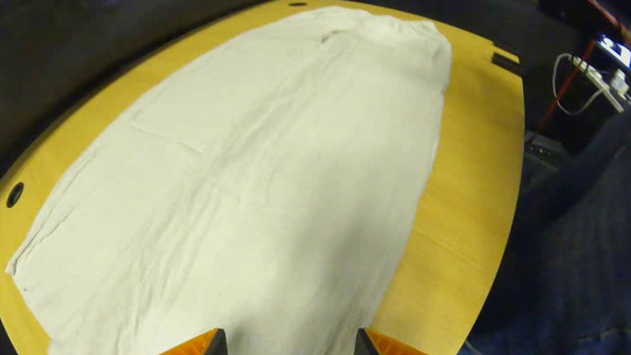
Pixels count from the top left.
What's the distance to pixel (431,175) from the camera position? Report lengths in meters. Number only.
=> 0.240
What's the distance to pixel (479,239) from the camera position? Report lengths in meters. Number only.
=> 0.205
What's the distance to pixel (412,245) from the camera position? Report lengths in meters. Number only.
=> 0.199
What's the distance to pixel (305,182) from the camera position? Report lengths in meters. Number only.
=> 0.222
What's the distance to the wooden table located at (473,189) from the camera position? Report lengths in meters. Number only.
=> 0.235
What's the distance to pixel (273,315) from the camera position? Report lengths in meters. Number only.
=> 0.158
